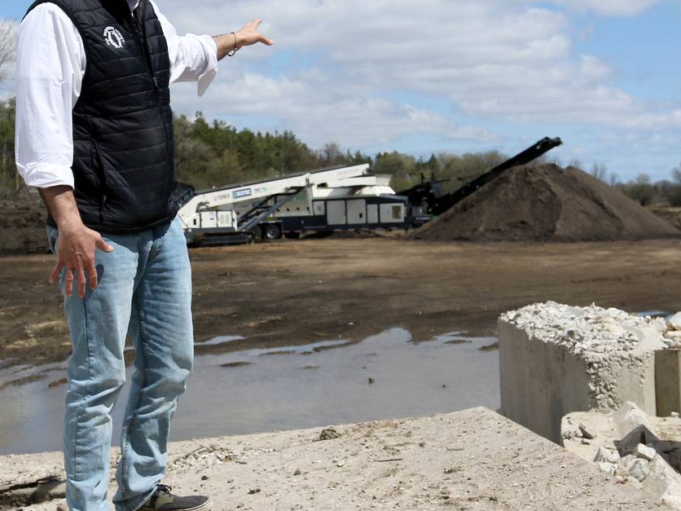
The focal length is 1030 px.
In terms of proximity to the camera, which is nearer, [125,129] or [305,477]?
[125,129]

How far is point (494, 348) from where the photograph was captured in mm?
11734

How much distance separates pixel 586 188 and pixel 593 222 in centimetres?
232

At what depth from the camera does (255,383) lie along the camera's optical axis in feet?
33.1

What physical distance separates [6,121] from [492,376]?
42.1m

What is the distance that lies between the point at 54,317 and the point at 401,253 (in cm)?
1362

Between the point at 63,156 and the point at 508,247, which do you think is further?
the point at 508,247

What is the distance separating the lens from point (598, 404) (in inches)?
208

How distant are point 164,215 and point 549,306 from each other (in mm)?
3781

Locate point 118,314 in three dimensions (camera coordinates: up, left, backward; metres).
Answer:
(-0.20, 0.74, -3.45)

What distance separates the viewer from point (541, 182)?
114 ft

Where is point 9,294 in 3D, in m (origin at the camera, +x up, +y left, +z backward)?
(-0.71, 5.98, -18.68)

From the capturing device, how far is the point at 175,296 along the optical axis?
370 cm

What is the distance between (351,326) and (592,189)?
76.6 ft

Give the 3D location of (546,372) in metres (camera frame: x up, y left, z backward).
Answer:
(-0.67, -1.18, -5.87)

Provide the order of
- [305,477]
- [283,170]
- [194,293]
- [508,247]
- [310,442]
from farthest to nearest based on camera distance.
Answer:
1. [283,170]
2. [508,247]
3. [194,293]
4. [310,442]
5. [305,477]

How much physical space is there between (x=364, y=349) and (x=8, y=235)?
2147cm

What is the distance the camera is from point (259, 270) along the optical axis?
75.3 ft

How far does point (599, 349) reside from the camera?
536 centimetres

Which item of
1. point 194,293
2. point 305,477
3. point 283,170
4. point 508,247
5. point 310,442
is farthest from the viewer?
point 283,170

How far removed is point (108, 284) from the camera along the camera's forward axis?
3412 millimetres

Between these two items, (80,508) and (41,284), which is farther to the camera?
(41,284)

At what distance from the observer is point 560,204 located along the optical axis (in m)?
33.7
